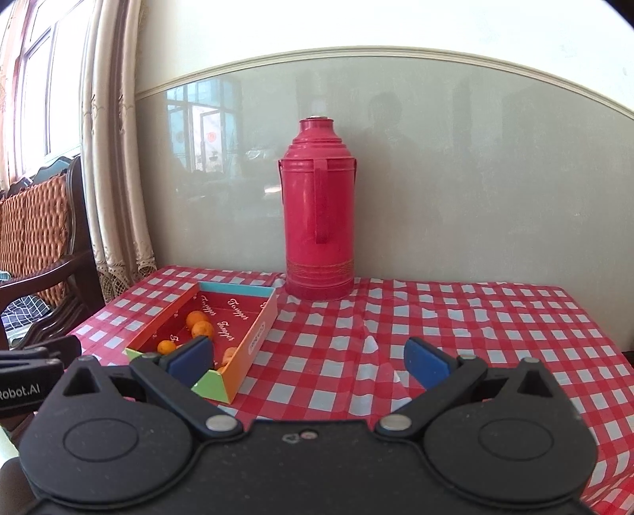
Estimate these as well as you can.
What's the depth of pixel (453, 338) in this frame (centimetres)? The depth is 44.9 centimetres.
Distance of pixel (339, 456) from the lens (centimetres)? I'd estimate 4.7 centimetres.
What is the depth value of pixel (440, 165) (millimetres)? I'd estimate 583 millimetres.
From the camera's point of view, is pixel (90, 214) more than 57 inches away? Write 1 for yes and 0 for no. 0
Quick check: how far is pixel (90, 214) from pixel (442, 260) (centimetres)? It's about 95.7 centimetres.
